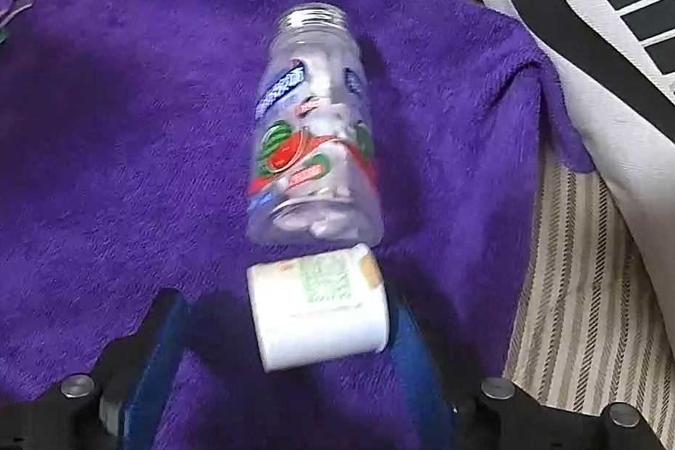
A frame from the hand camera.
Is the purple towel seen at (x=69, y=180)'s pixel x-coordinate greater than half the image width?
Answer:
no
To centre the purple towel seen at (x=69, y=180) in the frame, would a right or left pan of the camera help?
Answer:
left
